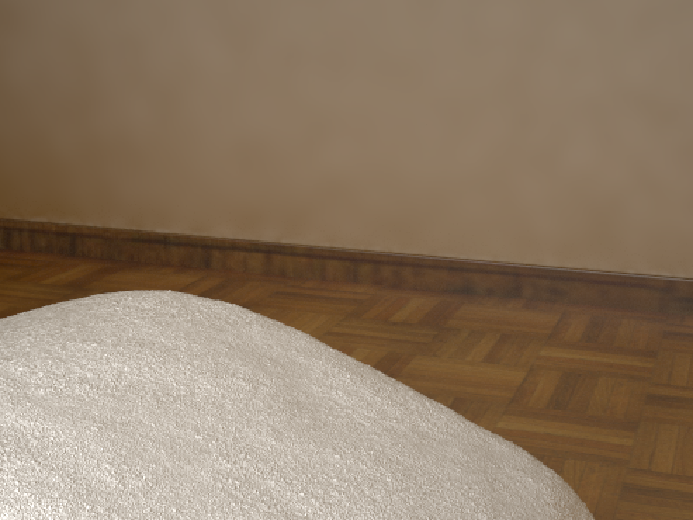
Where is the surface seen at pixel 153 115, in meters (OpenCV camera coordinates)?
(-0.59, -0.44, 3.75)

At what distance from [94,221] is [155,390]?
2.83 metres

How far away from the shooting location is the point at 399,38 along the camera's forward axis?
347cm

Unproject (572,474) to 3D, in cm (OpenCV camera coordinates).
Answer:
(40, 37, 229)

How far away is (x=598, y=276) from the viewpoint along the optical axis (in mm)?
3434

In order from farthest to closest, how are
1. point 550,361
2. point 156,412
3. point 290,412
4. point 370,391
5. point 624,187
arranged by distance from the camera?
point 624,187, point 550,361, point 370,391, point 290,412, point 156,412

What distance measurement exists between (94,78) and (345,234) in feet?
3.04

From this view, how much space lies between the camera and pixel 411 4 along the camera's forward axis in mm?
3438

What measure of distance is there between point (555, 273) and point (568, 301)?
8 centimetres

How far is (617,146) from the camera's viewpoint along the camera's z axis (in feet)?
11.0

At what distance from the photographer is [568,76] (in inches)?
132

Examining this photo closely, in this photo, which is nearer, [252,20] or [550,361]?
[550,361]

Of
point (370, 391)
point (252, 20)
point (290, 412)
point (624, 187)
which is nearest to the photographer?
point (290, 412)

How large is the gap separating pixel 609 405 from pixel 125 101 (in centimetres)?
182

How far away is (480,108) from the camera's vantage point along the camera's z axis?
3439mm

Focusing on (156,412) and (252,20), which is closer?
(156,412)

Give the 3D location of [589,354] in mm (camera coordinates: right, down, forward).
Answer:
(565, 216, 3006)

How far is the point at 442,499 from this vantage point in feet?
3.77

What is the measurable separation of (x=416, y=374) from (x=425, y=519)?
67.9 inches

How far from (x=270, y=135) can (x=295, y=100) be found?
0.43 ft

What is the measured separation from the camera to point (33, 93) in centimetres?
386

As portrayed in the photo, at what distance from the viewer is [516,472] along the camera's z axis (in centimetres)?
126

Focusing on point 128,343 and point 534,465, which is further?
point 534,465
